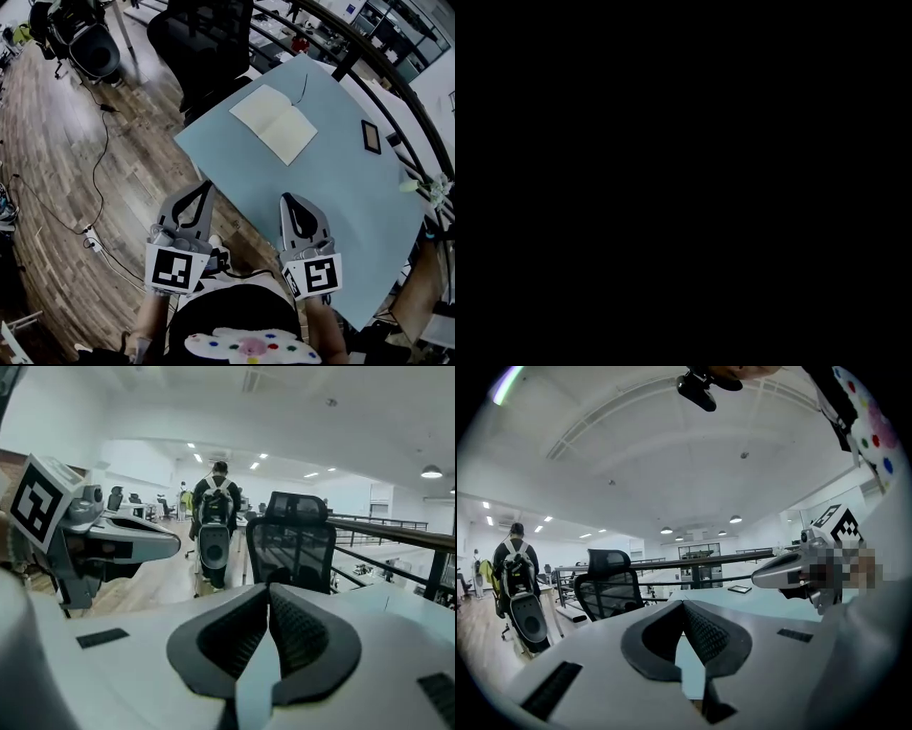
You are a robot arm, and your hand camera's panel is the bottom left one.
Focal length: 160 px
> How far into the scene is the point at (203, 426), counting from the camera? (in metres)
Roughly 2.364 m.
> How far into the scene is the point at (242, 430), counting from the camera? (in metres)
Roughly 2.366 m.
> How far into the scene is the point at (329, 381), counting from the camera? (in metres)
Roughly 1.301 m.
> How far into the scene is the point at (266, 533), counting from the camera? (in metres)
Roughly 0.738 m.
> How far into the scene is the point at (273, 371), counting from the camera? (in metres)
Roughly 1.481 m.
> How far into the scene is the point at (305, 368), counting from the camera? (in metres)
Roughly 1.236 m.
